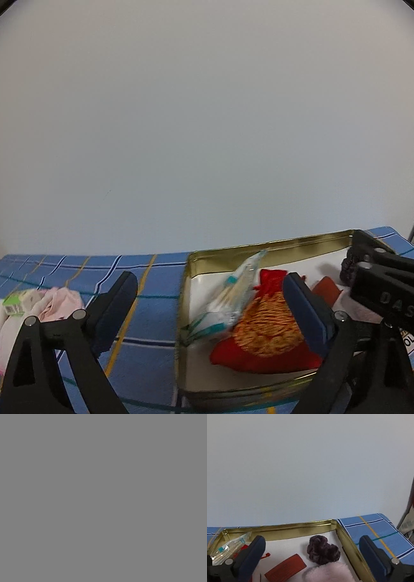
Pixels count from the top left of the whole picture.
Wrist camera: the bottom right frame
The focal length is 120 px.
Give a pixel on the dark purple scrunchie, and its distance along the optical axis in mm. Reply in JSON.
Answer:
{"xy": [323, 552], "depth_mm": 189}

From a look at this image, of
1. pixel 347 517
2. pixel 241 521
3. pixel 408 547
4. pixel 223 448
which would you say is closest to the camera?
pixel 408 547

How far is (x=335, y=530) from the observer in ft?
0.915

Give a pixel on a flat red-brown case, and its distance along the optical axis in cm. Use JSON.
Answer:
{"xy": [286, 570], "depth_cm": 17.6}

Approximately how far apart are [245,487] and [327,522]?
23.7 cm

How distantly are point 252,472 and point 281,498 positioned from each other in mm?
106

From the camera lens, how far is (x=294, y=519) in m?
0.346

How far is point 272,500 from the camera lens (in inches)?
12.35

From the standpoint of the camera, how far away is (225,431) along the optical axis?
0.218m

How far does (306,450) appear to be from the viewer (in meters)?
0.278

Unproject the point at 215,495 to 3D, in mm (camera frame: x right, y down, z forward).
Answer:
(-293, -13, 276)

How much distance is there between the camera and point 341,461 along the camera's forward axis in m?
0.302

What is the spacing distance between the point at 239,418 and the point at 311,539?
1.117 ft

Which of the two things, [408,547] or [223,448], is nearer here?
[408,547]

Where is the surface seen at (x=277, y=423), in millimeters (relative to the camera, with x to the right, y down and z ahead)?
(-80, -183, 240)

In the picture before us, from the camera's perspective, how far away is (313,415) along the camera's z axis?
24.4 centimetres

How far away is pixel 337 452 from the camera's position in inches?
11.46

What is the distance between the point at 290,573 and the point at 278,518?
19.0 cm

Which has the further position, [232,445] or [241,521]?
[241,521]
